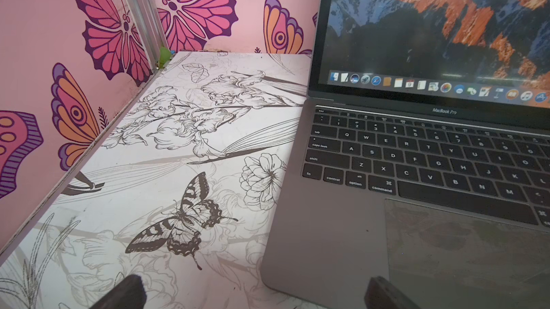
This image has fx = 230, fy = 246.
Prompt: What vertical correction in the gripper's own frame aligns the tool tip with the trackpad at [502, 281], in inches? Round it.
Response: Down: 2 inches.

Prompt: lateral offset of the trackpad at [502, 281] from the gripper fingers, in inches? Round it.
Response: Right: 6 inches.

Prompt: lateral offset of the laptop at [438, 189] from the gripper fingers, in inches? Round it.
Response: Right: 6 inches.

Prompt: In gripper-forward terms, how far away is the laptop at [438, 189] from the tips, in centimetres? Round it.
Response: 10 centimetres.

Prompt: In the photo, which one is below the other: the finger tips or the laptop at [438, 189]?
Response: The finger tips.

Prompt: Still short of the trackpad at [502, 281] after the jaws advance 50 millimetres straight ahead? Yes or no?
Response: No.

